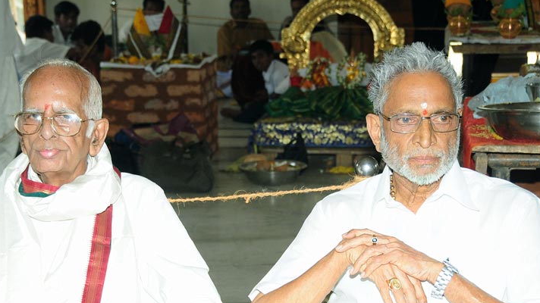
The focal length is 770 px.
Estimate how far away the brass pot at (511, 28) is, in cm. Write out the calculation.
Opposite edges: (497, 27), (522, 27)
True size ≈ 16.9 cm
Size in pixels = 522 - 497 = 25 px
Depth = focal length * true size / size in pixels = 770 * 16.9 / 25 = 520.5 cm
